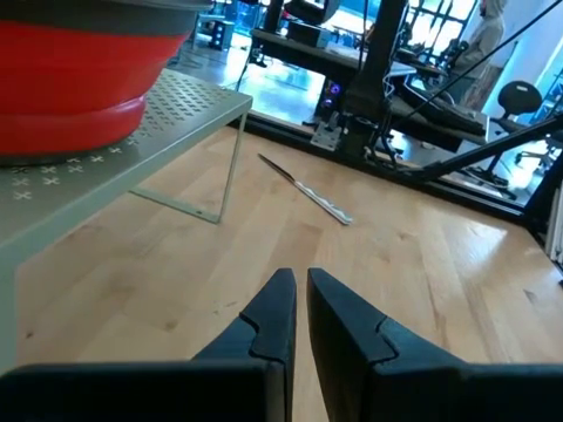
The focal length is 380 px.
Seen from the camera, the spot at pixel <189, 52> lies at a depth of 521 cm.
The 3D distance between the spot at pixel <96, 81> and the spot at pixel <189, 52> comes to 563 cm.
The distance from the camera to the spot at pixel <146, 208> is 44 cm.
